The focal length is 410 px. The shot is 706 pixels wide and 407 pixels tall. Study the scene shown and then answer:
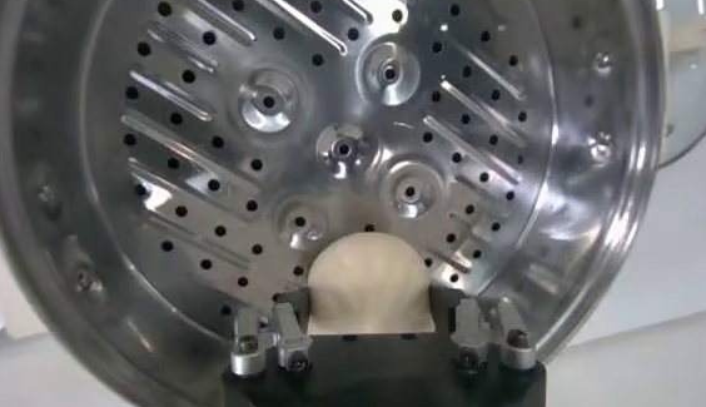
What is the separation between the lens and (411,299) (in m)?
0.229

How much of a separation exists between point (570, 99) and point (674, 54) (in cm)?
22.9

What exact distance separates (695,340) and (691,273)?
0.350ft

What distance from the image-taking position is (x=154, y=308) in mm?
235

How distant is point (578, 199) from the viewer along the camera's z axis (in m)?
0.250

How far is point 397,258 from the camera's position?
0.766 feet

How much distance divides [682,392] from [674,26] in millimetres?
504

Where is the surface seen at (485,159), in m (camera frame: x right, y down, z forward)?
(0.086, -0.028, 0.268)

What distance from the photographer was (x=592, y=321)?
1.637 feet

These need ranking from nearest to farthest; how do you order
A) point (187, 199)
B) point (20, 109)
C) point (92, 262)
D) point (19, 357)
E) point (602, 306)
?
1. point (20, 109)
2. point (92, 262)
3. point (187, 199)
4. point (19, 357)
5. point (602, 306)

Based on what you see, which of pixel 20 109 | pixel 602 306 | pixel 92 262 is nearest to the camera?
pixel 20 109

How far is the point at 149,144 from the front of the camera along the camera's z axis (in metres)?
0.226

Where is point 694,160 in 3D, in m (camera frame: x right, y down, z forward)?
(0.402, -0.050, 0.473)

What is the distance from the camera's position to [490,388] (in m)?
0.134

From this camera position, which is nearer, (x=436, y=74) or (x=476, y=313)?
(x=476, y=313)

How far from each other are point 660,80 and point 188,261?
272 mm

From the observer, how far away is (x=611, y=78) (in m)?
0.219

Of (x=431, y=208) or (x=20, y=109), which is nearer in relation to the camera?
(x=20, y=109)

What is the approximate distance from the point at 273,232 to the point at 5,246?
12.7 centimetres

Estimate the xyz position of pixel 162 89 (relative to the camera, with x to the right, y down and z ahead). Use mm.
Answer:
(-101, -60, 220)

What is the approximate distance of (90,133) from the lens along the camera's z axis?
0.209 metres

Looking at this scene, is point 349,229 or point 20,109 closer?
point 20,109
